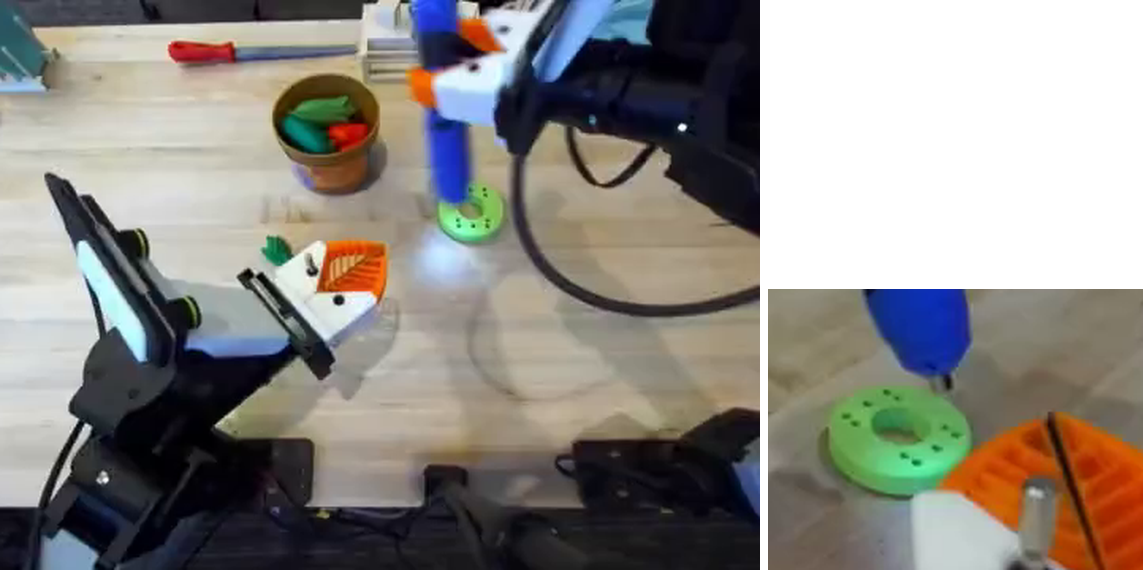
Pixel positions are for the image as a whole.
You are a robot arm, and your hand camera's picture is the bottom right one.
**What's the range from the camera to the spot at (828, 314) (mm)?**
Around 544 mm.

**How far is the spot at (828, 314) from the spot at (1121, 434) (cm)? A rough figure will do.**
Around 25 cm.

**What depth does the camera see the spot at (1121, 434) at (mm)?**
Around 479 mm.

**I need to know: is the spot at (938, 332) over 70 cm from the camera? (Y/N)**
N.

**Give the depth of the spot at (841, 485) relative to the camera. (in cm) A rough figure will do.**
Around 40 cm.

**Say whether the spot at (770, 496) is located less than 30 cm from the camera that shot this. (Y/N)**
N.

